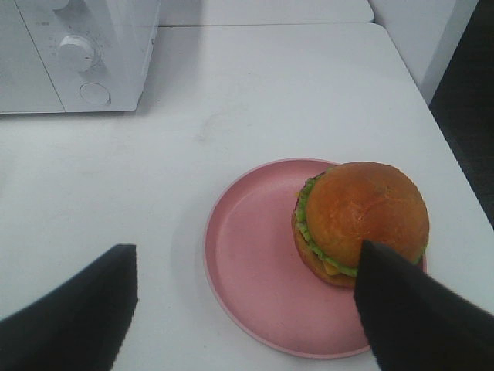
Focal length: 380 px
### How much more forward travel do the fingers need to be level with the burger?
around 0.180 m

### How much reach is still needed along the approach axis to get level with the round button at [93, 93]?
around 0.390 m

### What left-right shift would put the TCP in line with the burger?
0.092 m to the right

